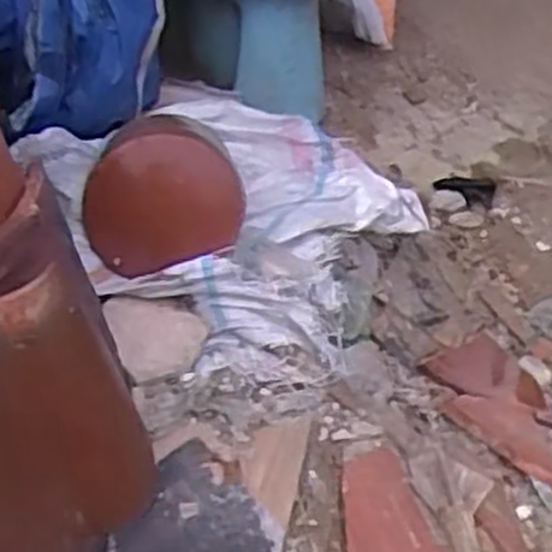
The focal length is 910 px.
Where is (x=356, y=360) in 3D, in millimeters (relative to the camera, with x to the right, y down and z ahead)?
(102, 107, 1165)

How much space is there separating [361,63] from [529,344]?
28.94 inches

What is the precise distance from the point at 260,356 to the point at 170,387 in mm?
124

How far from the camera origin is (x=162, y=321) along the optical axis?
43.30 inches

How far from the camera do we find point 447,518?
41.55 inches

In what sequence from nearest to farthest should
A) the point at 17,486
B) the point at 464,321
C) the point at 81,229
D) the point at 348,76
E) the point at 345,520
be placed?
the point at 17,486 < the point at 345,520 < the point at 81,229 < the point at 464,321 < the point at 348,76

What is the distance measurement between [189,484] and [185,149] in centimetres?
40.7

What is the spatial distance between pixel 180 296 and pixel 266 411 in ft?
0.591

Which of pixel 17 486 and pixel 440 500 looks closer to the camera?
pixel 17 486

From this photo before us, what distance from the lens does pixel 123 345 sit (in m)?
1.058

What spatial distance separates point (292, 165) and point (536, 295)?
438mm

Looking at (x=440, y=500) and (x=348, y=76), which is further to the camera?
(x=348, y=76)

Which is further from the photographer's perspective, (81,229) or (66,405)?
(81,229)

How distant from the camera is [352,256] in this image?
49.57 inches

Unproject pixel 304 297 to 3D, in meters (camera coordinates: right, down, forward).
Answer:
(0.036, 0.027, 1.150)

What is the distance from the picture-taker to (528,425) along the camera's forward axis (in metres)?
1.200

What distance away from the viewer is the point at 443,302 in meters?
1.337

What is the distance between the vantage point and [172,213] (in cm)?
111.5

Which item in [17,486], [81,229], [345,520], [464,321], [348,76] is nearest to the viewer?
[17,486]

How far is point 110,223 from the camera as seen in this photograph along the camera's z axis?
1104 millimetres

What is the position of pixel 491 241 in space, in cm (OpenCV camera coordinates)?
(34.5, -5.6, 148.7)

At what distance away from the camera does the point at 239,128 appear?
1.305m

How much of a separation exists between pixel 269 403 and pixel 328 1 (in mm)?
958
